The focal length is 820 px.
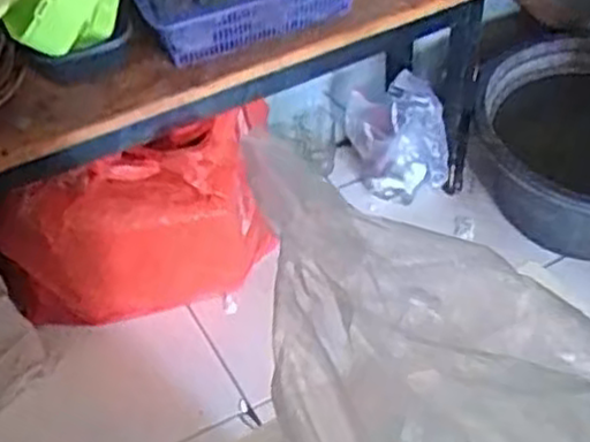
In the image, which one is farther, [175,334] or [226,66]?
[175,334]

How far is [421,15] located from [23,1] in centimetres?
58.5

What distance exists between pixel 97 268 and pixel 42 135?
267mm

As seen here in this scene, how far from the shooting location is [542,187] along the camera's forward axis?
4.911ft

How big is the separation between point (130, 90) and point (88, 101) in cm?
6.0

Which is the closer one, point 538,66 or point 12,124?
point 12,124

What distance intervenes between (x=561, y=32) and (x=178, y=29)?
3.063 feet

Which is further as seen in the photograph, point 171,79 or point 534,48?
point 534,48

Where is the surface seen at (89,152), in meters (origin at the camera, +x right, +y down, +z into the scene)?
(-0.297, -0.095, 1.266)

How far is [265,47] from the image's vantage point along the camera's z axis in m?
1.29

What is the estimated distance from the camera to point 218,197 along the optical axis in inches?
51.95

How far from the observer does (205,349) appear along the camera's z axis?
5.082 feet

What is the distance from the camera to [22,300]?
4.713 ft

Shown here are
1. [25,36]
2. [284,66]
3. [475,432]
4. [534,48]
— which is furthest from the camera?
[534,48]

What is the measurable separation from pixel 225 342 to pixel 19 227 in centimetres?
42.5

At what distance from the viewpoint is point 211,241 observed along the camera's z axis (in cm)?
140.2

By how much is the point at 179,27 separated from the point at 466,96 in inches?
24.65

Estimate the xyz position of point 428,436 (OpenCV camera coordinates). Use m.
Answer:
(0.066, 0.108, 0.398)

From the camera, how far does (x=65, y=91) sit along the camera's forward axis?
121.2 cm

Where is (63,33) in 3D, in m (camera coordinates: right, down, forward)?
(-0.309, -0.248, 1.203)

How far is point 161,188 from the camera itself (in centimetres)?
130.1

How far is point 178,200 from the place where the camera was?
1.30m

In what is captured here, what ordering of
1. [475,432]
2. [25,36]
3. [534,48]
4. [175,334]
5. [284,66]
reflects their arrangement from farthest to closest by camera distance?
[534,48] > [175,334] > [284,66] > [25,36] > [475,432]
